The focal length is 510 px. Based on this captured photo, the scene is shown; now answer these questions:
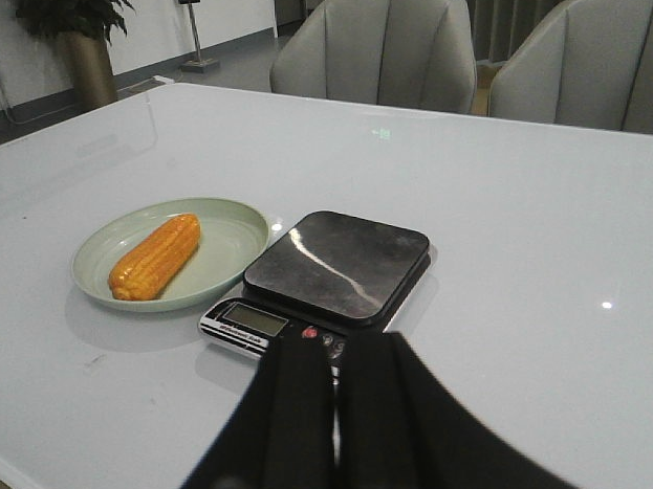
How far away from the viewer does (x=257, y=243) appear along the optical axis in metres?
0.550

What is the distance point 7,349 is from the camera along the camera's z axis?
1.490ft

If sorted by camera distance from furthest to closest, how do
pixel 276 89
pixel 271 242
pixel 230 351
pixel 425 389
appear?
pixel 276 89 → pixel 271 242 → pixel 230 351 → pixel 425 389

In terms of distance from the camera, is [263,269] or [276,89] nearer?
[263,269]

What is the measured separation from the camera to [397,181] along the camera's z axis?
0.687 m

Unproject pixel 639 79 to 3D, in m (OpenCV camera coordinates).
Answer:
(0.597, -0.316, 0.989)

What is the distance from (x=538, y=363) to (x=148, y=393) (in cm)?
30.1

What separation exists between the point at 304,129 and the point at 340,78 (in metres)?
0.425

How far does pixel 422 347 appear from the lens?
16.71 inches

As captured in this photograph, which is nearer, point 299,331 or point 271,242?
point 299,331

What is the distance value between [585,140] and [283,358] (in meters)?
0.789

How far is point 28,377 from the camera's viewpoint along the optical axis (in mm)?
424

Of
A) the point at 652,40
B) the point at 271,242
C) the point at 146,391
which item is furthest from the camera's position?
the point at 652,40

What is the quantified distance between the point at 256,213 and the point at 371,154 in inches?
10.44

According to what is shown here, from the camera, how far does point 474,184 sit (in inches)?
26.30

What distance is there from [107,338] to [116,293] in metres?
0.040

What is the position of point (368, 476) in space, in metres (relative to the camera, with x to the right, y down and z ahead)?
(0.006, 0.032, 0.072)

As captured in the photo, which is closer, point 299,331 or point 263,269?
point 299,331

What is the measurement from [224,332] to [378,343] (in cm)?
32.8

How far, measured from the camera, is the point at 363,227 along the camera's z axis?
0.515 m

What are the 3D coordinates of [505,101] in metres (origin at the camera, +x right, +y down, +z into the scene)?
(0.357, -0.286, 1.031)

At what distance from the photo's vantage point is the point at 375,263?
0.462 metres

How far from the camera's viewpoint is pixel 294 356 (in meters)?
0.103
